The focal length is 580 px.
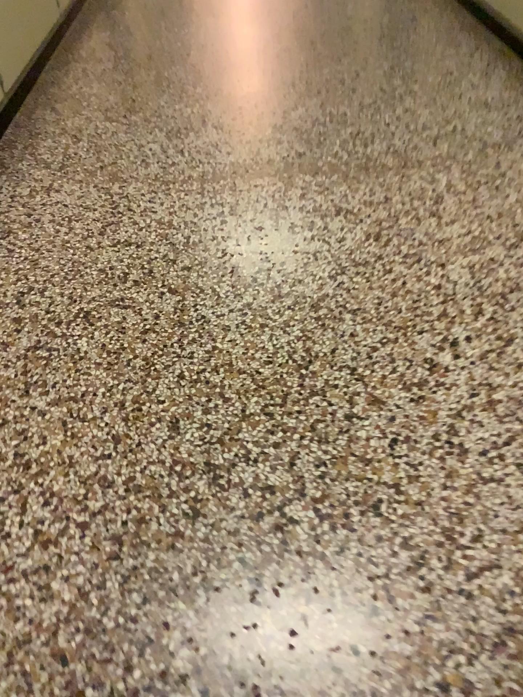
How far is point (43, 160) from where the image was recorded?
257 cm

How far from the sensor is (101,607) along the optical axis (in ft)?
3.74

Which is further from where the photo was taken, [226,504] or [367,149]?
[367,149]

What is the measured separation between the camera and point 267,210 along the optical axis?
2.20 m

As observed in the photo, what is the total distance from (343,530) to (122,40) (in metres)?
3.64

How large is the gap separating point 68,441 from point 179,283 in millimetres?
662

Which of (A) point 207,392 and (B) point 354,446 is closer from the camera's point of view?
(B) point 354,446

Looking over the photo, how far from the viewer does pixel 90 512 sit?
4.24 ft

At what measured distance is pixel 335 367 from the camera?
5.21 feet

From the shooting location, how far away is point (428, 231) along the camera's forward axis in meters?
2.05

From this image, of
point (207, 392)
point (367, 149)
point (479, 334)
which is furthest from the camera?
point (367, 149)

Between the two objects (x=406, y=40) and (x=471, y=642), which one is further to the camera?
(x=406, y=40)

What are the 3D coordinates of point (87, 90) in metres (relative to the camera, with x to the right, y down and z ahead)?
(-0.95, -1.38, 3.18)

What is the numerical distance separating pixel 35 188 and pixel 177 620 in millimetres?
1893

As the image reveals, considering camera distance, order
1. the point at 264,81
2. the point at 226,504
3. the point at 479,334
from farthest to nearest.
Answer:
the point at 264,81 → the point at 479,334 → the point at 226,504

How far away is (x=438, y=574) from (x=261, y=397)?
596mm

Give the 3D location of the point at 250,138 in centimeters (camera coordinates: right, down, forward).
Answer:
(-4, -94, 267)

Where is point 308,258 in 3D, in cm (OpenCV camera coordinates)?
(16, -28, 196)

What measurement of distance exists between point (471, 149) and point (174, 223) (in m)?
1.34

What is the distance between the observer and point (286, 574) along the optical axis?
1173mm

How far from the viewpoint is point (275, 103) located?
9.75 ft

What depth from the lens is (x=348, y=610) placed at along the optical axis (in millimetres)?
1121

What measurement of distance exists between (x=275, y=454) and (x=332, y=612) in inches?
15.1
